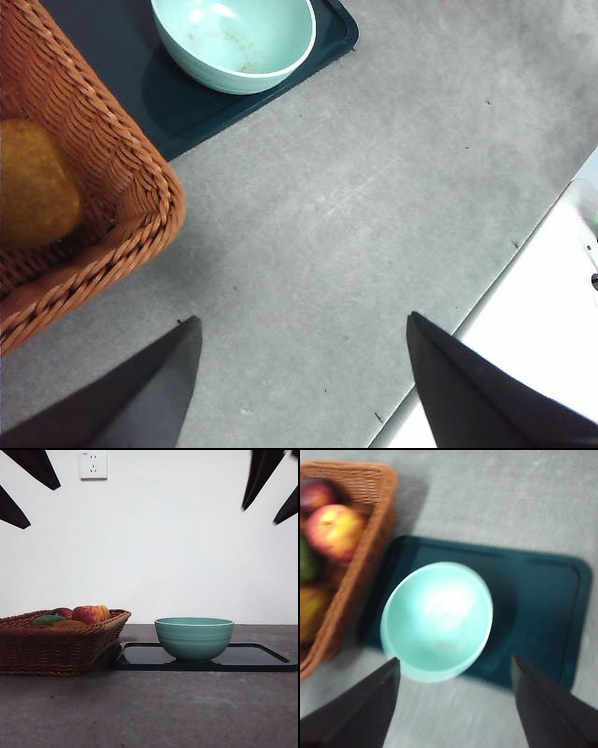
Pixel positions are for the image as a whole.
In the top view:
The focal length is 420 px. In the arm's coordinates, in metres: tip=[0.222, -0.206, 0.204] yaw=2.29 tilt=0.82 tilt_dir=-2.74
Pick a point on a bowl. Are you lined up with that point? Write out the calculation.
Bowl: at (235, 42)
Spot straight below the gripper: (221, 372)
Gap right in the image ≈ -0.013 m (measured parallel to the ground, though from here the point appears right of the landing spot)
Gap up in the image ≈ 0.263 m
Image right, in the arm's axes = (cos(yaw), sin(yaw)) = (cos(2.29), sin(2.29)) = (-0.659, 0.752)
Image up, in the arm's axes = (-sin(yaw), cos(yaw)) = (-0.752, -0.659)
Move = gap right · image right + gap up · image up = -0.013 · (-0.659, 0.752) + 0.263 · (-0.752, -0.659) = (-0.189, -0.183) m
Goal = tip + move = (0.222, -0.206) + (-0.189, -0.183) = (0.033, -0.389) m
Length of the move = √((-0.189)² + (-0.183)²) = 0.263 m
Lined up (within 0.02 m)? 0.263 ≥ 0.02, so no
